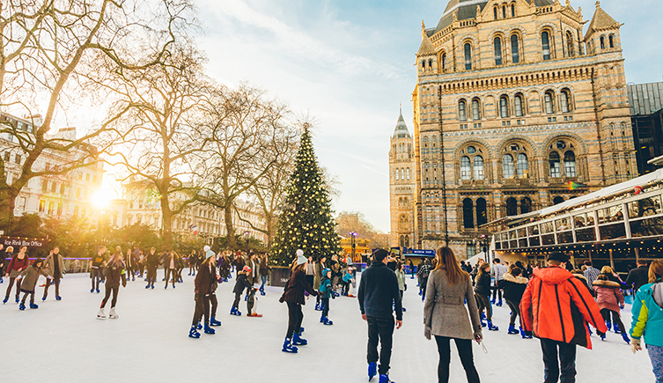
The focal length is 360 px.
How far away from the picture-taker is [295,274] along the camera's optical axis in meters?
6.43

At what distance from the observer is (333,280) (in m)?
13.9

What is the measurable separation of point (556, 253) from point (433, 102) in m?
37.9

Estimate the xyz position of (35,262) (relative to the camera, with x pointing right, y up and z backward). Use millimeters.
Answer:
(-7696, -1855, -9320)

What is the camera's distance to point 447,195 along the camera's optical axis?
37.9 m

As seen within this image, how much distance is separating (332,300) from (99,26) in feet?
40.8

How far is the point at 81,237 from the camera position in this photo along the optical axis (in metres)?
22.4

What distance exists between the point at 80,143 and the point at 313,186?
9.70 m

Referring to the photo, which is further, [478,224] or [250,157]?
[478,224]

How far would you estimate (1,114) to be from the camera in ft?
41.2

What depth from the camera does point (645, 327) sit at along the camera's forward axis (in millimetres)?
3898

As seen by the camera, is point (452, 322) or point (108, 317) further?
point (108, 317)

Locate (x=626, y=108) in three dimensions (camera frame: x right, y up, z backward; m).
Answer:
(29.05, 8.15, -35.28)

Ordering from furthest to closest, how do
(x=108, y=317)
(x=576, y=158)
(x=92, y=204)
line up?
1. (x=92, y=204)
2. (x=576, y=158)
3. (x=108, y=317)

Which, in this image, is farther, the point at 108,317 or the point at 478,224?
the point at 478,224

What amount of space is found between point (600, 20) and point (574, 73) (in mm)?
6488

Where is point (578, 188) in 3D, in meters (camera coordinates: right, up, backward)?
(24.36, 0.26, -35.28)

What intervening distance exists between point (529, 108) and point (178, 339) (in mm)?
40564

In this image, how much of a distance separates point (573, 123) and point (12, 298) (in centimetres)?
4417

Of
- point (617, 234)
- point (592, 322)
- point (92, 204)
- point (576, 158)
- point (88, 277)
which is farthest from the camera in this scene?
point (92, 204)

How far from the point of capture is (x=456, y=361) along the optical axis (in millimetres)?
5871

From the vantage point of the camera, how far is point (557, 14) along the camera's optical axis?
38.8 meters

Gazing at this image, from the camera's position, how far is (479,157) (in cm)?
3859
